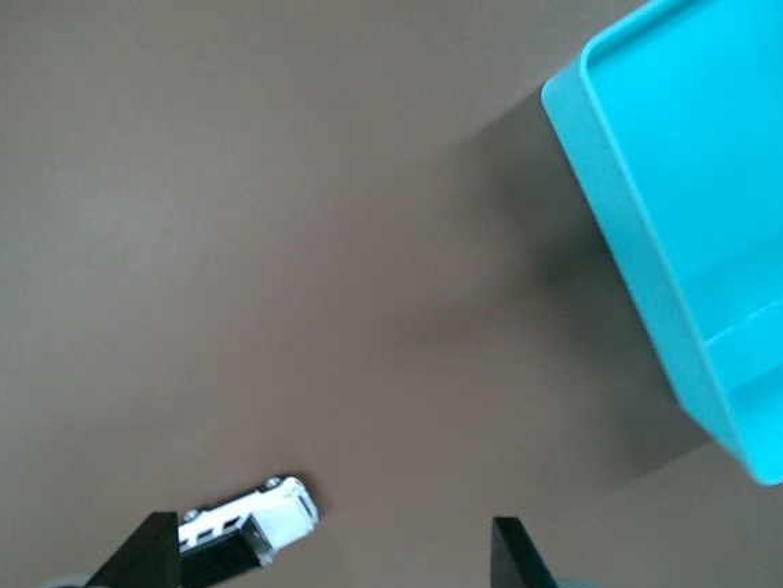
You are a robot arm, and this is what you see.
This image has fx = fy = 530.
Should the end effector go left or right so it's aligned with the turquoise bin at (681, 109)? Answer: Right.
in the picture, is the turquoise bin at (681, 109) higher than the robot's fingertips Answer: Yes.
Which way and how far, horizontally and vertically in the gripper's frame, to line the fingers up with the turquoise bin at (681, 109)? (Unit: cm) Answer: Right 24.2 cm / up 19.8 cm.
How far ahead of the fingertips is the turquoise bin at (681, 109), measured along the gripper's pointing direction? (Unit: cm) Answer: About 25.1 cm.
